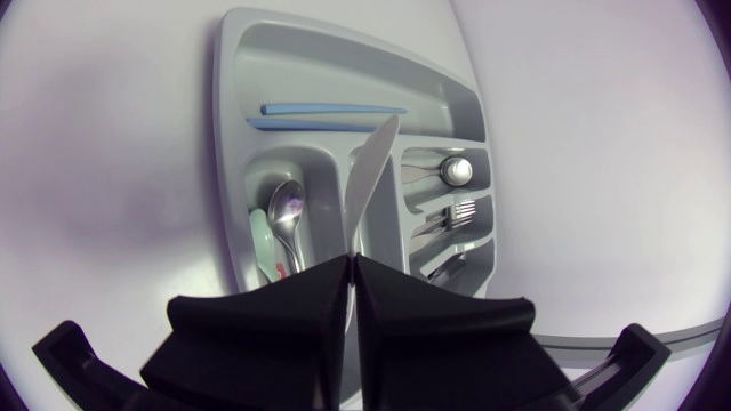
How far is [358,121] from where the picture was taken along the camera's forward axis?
22.8cm

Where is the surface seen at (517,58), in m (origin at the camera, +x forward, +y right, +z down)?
(0.462, 0.382, -0.314)

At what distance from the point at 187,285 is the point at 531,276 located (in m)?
0.761

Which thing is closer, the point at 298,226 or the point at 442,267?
the point at 298,226

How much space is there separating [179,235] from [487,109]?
0.650 metres

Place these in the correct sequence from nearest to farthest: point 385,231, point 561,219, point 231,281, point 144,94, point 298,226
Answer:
point 144,94
point 231,281
point 298,226
point 385,231
point 561,219

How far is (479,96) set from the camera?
338 millimetres

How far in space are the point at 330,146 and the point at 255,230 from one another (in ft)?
0.222

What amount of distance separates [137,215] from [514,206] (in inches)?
27.76

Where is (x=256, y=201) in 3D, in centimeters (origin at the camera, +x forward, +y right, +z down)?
(15.4, -6.2, 0.6)

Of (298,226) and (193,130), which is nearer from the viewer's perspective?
(193,130)

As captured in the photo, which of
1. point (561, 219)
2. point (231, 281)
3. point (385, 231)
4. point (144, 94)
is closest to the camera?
point (144, 94)

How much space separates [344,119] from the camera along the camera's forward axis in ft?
0.711

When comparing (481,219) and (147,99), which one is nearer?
(147,99)

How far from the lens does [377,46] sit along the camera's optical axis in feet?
0.604

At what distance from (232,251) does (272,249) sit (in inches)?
1.55

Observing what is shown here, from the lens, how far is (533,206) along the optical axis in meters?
0.537

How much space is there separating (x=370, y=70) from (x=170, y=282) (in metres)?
0.231

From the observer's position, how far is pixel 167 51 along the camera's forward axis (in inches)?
4.42

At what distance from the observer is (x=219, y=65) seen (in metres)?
0.111

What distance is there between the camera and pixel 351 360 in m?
0.173

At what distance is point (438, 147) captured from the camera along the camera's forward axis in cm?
23.5

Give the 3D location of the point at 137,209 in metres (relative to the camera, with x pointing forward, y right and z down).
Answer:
(0.105, -0.118, 0.009)
